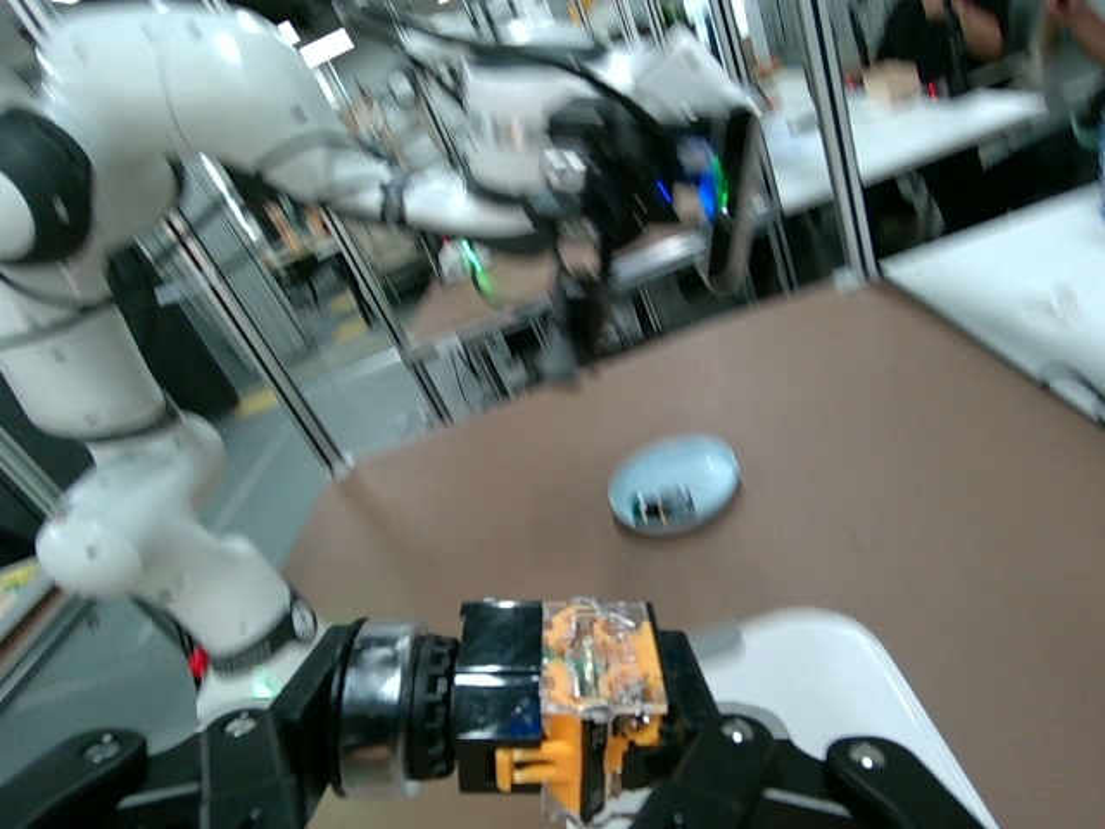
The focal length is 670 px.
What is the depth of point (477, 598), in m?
0.906
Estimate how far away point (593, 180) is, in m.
0.407
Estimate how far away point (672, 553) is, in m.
0.838
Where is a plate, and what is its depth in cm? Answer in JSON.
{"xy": [674, 484], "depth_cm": 92.7}
